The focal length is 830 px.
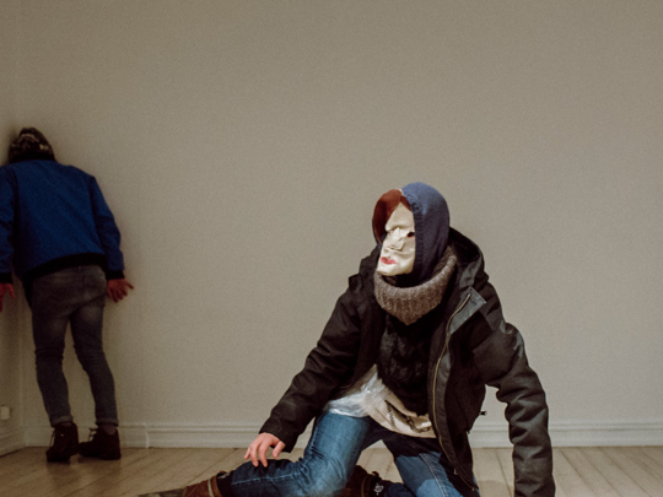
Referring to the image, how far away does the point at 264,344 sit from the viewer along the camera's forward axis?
387 centimetres

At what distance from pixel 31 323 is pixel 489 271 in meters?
2.20

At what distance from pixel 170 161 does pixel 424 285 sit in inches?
89.1

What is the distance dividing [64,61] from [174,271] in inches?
46.5

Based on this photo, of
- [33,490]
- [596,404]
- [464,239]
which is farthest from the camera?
[596,404]

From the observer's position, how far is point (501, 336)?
2.07 meters

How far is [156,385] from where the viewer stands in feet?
12.9

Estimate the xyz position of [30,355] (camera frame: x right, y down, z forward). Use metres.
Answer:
(-1.47, 0.52, 4.03)

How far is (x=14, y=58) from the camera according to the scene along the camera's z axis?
408cm

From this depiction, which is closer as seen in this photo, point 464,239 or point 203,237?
point 464,239

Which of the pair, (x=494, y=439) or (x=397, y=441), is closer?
(x=397, y=441)

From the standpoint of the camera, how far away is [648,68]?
377 centimetres

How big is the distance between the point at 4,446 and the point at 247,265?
4.60 ft

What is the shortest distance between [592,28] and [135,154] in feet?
7.24

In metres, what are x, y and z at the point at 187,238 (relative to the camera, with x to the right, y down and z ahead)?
(-0.69, -0.05, 3.96)

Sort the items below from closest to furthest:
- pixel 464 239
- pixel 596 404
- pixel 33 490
pixel 464 239, pixel 33 490, pixel 596 404

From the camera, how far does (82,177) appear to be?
12.7ft

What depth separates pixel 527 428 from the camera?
1.99m

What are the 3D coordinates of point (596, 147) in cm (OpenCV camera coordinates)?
(119, -45, 376)

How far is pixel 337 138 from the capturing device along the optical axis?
389 cm

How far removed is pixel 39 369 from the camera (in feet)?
12.2

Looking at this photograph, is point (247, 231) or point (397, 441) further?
point (247, 231)

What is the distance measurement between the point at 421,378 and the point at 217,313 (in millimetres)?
1914
